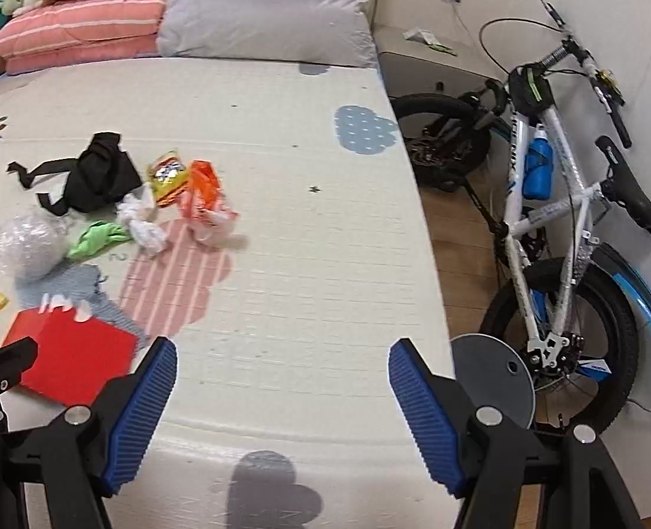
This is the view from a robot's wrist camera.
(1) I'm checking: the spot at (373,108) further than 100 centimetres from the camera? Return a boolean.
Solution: False
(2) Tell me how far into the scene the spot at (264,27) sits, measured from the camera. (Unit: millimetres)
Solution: Close to 661 millimetres.
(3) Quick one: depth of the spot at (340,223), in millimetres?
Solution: 419 millimetres or so.
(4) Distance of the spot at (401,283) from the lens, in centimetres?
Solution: About 37.4 centimetres from the camera.
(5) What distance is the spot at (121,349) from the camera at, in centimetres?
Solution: 27.5 centimetres or so.
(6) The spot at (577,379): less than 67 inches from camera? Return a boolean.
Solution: True
